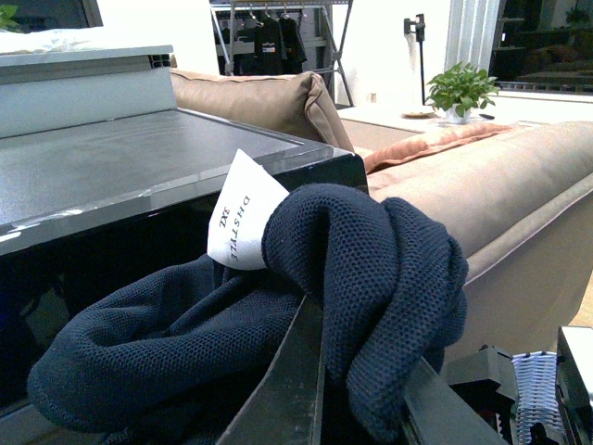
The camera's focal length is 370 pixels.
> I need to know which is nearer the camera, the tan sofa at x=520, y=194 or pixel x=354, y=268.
That would be pixel x=354, y=268.
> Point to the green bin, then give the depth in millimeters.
I can't answer that: there isn't a green bin in the photo.
